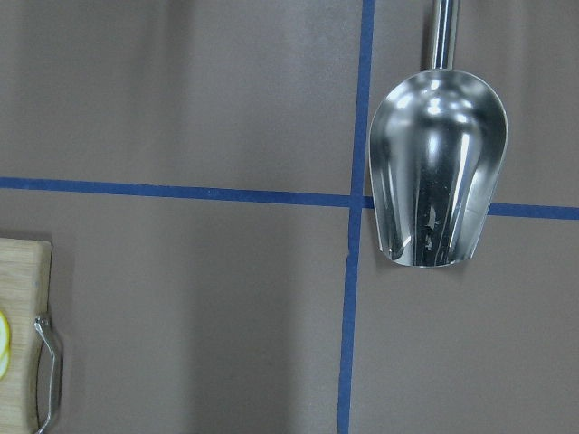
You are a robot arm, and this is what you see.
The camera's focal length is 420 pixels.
Who's farther from the camera here, the metal scoop near (439, 173) or the spot at (267, 121)?
Answer:
The spot at (267, 121).
what's the real distance the metal scoop near (439, 173) to the spot at (267, 121)
Answer:
14.4 cm.
If I'm looking through this camera, how far away is the spot at (497, 323)?
Answer:
33.1 cm.
How far is the spot at (364, 297) from where the picture was taken?
Answer:
34.0 cm.
Would you say the spot at (454, 324) sits under 10 cm away from the camera? Answer yes or no.
Answer:
No.
distance camera the spot at (437, 318)
Answer:
33.5 cm.
Give the depth of the spot at (77, 240) relative to the camera.
Answer:
36.3 cm.
What's the depth of the spot at (250, 253) in this frame?
Answer:
35.0 cm.
